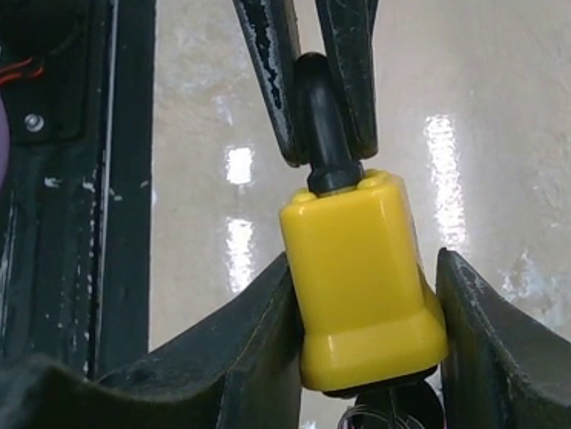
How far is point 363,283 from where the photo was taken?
4.27 inches

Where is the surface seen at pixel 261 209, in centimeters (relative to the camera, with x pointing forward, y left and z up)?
(45.4, 1.6, 0.4)

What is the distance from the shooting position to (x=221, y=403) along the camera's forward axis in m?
0.07

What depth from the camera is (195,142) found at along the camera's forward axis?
47.9cm

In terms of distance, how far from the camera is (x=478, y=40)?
1.519ft

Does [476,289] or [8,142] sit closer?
[476,289]

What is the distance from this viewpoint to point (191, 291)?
1.461 ft

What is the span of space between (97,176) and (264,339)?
16.47 inches

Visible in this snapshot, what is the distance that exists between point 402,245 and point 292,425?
0.04m

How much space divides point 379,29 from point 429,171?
129mm

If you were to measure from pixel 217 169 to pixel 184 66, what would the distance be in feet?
0.31

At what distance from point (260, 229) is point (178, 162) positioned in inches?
3.35

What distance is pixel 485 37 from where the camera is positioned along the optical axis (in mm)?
463

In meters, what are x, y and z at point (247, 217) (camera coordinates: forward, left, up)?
(0.454, 0.026, -0.002)

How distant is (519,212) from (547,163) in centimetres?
4.5

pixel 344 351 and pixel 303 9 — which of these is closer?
pixel 344 351

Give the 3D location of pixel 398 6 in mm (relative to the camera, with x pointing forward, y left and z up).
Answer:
(485, -93, 171)

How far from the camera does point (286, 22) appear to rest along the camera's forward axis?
0.11m

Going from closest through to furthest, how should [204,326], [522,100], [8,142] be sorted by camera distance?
[204,326] < [522,100] < [8,142]

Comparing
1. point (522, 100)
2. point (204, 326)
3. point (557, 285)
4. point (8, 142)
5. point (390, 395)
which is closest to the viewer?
point (204, 326)

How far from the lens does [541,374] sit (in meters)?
0.07

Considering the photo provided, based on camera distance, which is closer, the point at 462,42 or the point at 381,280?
the point at 381,280

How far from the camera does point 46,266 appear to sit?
466 mm
